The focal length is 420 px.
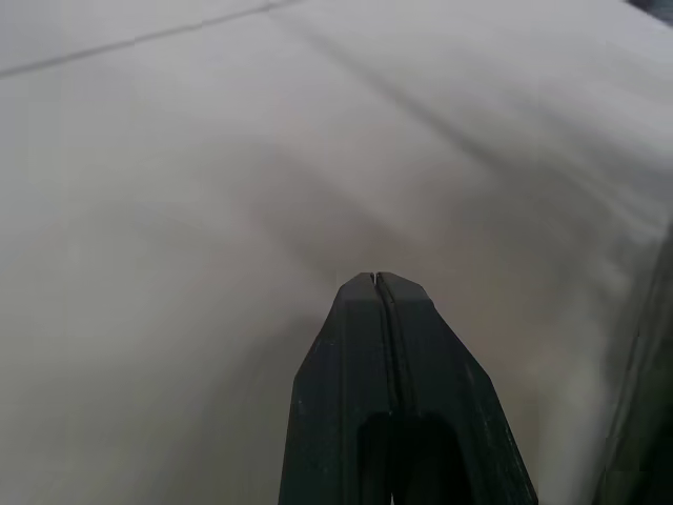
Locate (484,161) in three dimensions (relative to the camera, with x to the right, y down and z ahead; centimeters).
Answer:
(6.7, -4.3, 18.8)

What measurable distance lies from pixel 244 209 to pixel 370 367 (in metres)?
0.079

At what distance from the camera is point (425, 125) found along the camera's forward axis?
0.190 metres

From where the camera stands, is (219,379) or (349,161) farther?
(349,161)

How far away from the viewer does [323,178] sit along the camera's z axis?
147 mm

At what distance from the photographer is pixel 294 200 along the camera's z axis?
0.448 ft

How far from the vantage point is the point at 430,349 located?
66mm

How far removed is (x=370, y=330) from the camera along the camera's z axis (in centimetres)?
6.9

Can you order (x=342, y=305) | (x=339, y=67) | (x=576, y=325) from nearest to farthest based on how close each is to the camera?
(x=342, y=305) → (x=576, y=325) → (x=339, y=67)

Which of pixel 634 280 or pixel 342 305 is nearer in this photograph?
pixel 342 305

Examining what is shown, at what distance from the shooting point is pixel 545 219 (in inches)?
6.96

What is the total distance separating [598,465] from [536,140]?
0.530 ft

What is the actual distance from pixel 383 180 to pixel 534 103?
14.1 centimetres

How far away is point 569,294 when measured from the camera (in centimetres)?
15.3

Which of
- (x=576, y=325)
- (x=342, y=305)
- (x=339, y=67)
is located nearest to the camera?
(x=342, y=305)

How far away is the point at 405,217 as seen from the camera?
0.487ft

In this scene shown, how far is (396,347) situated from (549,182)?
0.545 feet

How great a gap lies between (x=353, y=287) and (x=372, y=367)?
23 millimetres

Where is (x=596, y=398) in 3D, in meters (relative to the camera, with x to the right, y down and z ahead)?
(0.078, 0.043, 0.124)

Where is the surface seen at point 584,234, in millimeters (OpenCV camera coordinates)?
(108, -9, 181)

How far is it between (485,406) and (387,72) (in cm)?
18.5

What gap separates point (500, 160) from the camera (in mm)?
193

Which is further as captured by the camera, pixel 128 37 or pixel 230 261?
pixel 128 37
